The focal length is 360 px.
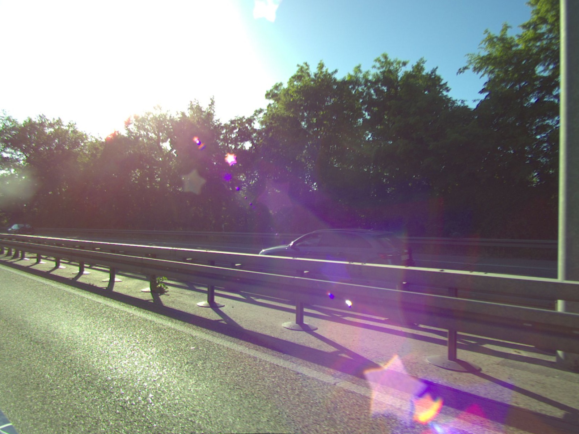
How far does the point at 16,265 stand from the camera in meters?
12.2

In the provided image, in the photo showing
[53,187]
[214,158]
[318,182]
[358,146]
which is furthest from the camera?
[53,187]

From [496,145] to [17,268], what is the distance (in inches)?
784

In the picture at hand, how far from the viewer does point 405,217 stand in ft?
69.2

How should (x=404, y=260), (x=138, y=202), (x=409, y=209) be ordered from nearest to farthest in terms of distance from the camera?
(x=404, y=260) < (x=409, y=209) < (x=138, y=202)

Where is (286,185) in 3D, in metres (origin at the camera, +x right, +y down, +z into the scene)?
(-0.27, -2.16, 25.81)

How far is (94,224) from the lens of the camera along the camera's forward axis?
154 ft

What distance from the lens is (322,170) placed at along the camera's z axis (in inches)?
948

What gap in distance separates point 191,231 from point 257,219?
237 inches

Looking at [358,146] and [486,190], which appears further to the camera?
[358,146]

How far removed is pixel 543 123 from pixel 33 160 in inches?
2520

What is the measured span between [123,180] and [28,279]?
3084cm

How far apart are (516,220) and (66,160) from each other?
5627 cm

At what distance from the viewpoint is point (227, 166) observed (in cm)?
3333

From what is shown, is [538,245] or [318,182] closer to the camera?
[538,245]

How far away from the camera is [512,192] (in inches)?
698

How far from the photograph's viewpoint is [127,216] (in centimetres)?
4049

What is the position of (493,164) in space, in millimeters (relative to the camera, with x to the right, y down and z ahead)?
(9417, -2400, 17577)

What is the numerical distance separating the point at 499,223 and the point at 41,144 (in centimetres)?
6093

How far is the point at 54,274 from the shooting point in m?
9.95

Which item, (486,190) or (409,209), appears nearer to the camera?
(486,190)

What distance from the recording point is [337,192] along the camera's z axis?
24.5 m

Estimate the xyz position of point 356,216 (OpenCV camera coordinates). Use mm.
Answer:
(4101, -35, 22843)
